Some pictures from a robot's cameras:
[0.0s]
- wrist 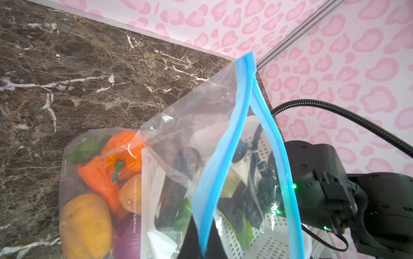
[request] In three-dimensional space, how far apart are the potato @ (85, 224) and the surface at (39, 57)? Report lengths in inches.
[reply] 11.9
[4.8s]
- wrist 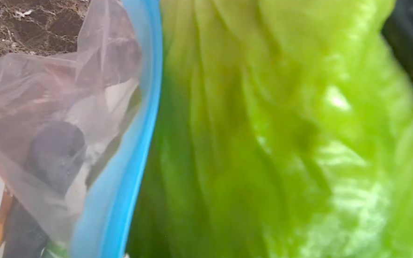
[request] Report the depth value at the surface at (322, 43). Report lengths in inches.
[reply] 2.9
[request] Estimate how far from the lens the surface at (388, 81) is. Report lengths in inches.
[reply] 3.2
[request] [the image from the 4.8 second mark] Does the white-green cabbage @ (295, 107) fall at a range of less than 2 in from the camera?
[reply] no
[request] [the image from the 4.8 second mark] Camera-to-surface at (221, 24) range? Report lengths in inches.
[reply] 3.0
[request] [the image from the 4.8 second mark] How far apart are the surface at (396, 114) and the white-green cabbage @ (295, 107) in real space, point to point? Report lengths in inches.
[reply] 1.0
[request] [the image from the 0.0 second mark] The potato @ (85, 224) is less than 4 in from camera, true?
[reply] no
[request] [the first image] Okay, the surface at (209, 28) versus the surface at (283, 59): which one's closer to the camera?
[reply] surface at (209, 28)
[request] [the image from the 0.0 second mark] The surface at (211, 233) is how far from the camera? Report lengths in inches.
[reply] 2.7
